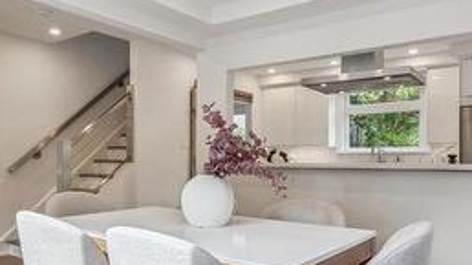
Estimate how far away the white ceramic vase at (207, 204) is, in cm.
211.1
